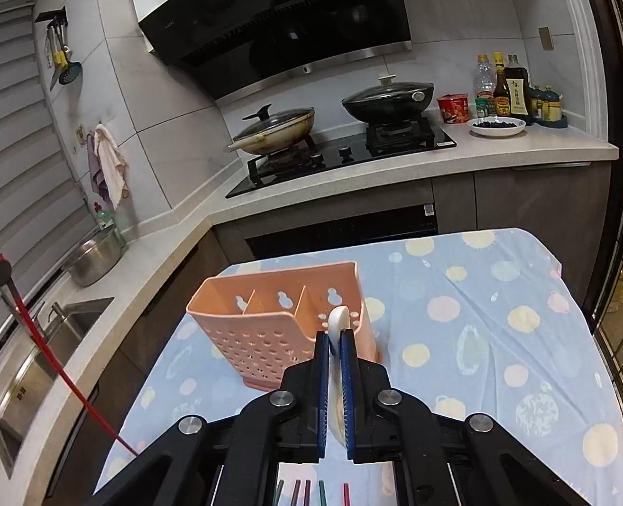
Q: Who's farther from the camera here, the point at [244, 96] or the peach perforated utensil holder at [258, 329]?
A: The point at [244, 96].
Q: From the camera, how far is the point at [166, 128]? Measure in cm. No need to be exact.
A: 92 cm.
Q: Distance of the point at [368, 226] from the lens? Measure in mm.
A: 835 mm.
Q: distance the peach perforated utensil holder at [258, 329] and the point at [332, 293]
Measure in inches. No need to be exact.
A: 4 in.
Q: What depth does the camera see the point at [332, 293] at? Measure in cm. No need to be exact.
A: 32 cm.
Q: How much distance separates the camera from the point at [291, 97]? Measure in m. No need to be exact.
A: 1.19 m.
